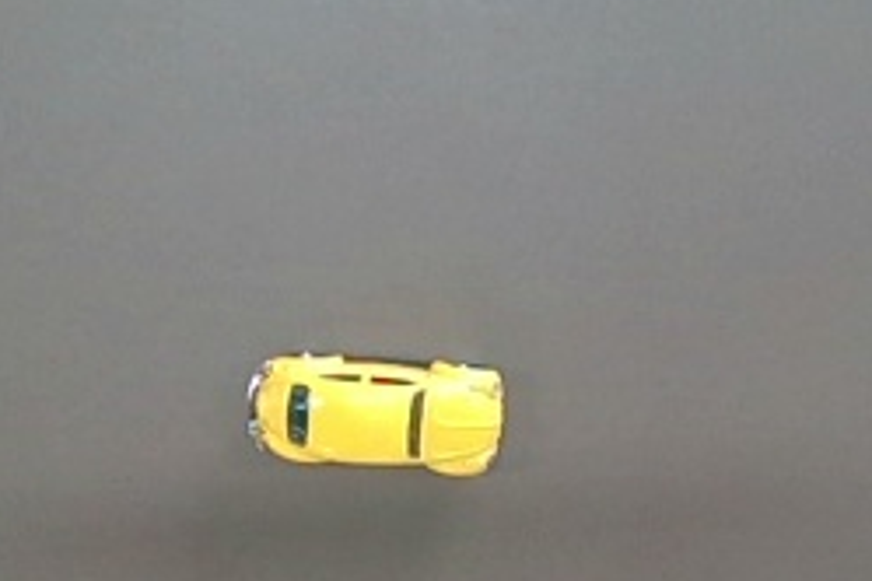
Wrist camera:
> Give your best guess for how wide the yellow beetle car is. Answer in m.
0.045 metres
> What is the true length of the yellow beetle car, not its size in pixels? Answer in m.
0.109 metres
